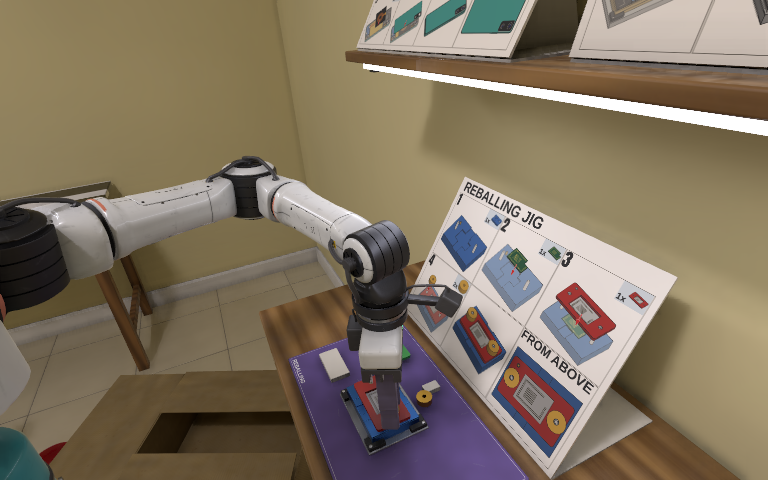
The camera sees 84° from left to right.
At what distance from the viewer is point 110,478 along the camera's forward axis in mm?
1258

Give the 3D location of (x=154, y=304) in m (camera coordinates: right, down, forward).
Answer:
(-1.294, 0.364, 2.390)

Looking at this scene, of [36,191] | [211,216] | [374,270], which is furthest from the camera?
[36,191]

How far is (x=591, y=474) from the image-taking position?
1.826 ft

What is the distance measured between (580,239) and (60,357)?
2443mm

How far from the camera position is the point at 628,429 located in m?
0.607

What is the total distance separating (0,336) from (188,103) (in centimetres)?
197.2

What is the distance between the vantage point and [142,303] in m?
2.294

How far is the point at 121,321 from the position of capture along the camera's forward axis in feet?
5.955

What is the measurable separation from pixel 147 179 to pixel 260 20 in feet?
3.179

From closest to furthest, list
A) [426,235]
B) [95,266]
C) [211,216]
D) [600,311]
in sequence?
[95,266] → [600,311] → [211,216] → [426,235]

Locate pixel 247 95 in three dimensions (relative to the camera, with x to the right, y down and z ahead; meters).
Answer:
(-0.701, -0.742, 2.177)

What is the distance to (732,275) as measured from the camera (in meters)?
0.491

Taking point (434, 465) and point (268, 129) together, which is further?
point (268, 129)

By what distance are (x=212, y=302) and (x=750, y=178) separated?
7.911 ft

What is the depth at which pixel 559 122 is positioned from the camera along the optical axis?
2.180 ft

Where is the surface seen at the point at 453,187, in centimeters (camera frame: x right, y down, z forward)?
(16.4, -12.4, 100.4)

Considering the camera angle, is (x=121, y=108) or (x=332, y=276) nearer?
(x=121, y=108)

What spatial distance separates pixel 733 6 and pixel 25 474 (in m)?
0.686

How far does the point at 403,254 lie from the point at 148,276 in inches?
89.85

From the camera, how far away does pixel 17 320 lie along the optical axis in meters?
2.143

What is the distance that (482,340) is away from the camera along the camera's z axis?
69.6 cm

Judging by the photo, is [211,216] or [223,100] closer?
[211,216]
